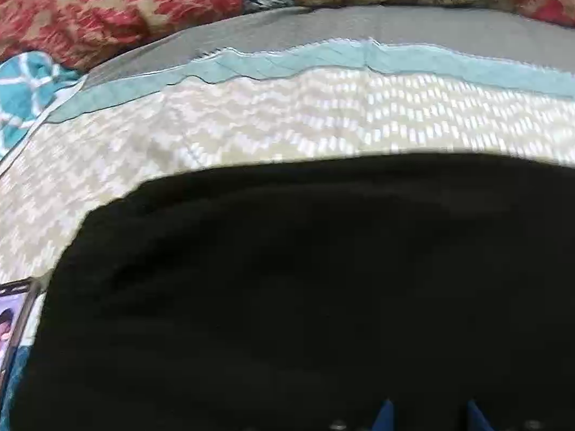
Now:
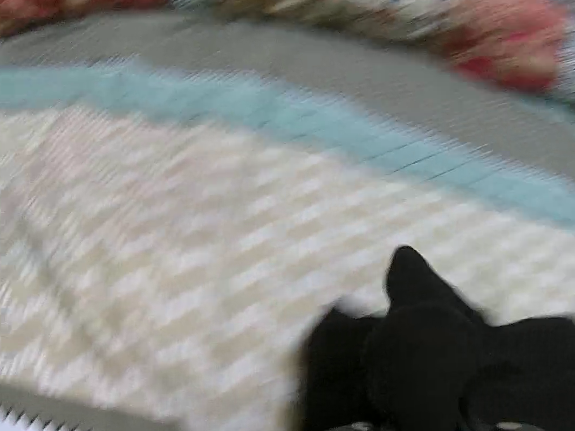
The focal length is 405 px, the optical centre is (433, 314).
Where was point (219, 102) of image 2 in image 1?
[321, 58]
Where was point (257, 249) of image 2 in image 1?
[385, 138]
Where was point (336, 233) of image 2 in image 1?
[458, 125]
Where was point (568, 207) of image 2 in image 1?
out of view
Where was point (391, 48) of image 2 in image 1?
[465, 8]
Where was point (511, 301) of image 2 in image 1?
out of view
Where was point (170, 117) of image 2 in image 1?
[278, 74]
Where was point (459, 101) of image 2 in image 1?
[542, 38]
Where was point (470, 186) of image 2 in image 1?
[572, 93]
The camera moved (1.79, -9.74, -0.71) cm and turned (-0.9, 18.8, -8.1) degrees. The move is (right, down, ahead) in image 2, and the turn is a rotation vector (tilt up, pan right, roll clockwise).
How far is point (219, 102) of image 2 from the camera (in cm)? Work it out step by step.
Same point in image 1: (321, 58)
Lens distortion: too large to triangulate
Estimated depth ~ 30.8 cm
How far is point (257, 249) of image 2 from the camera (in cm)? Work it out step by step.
Same point in image 1: (385, 138)
Lens distortion: too large to triangulate
Estimated depth ~ 25.4 cm
